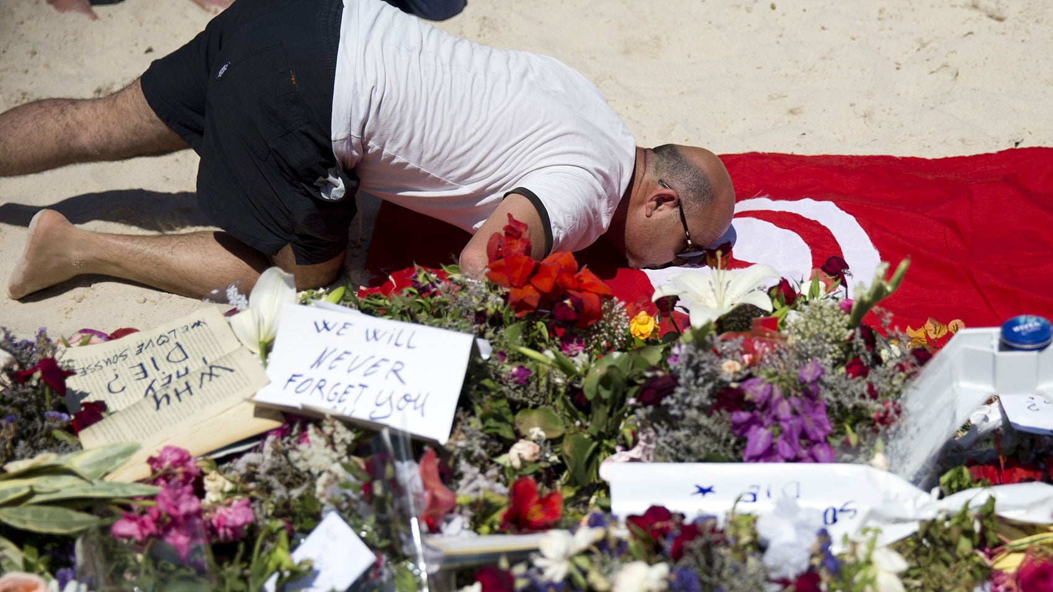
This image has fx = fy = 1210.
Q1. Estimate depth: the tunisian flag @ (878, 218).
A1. It's about 197.6 centimeters away.

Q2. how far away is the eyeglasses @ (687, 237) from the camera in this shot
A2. Roughly 190.1 centimeters from the viewpoint.

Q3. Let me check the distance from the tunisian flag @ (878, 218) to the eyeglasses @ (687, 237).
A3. Estimated: 32.5 centimeters.

